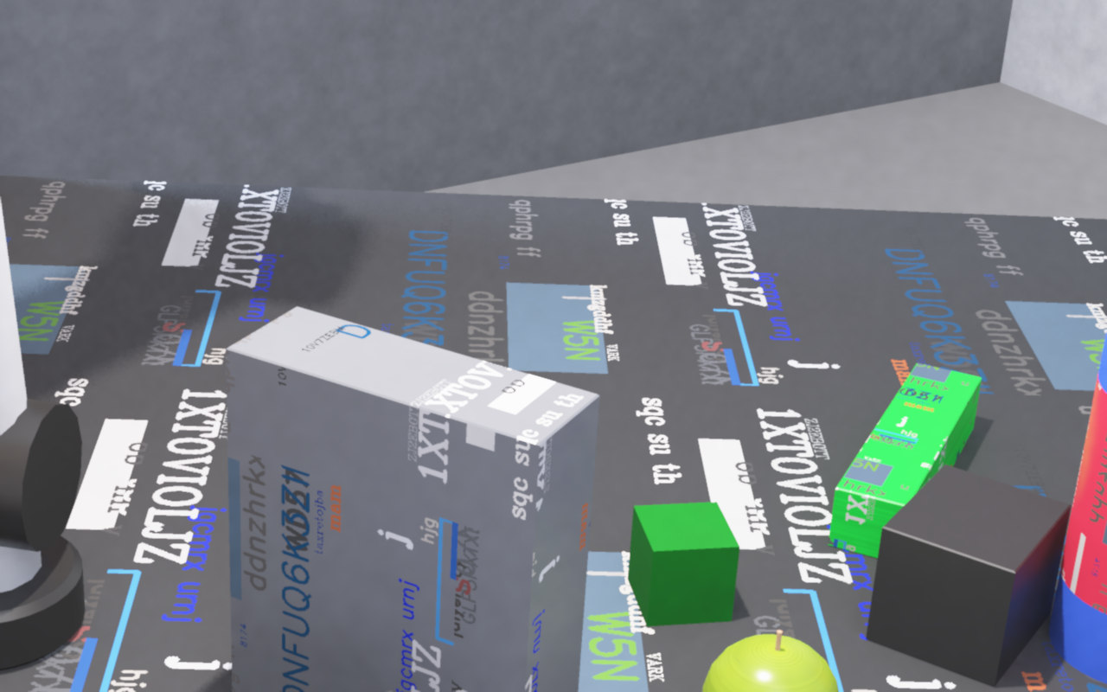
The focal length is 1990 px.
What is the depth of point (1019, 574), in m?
1.011
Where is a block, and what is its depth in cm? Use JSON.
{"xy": [682, 563], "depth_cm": 105.4}
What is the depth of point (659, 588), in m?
1.058
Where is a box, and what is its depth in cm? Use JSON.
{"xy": [903, 454], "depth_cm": 117.6}
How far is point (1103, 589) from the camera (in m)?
1.026
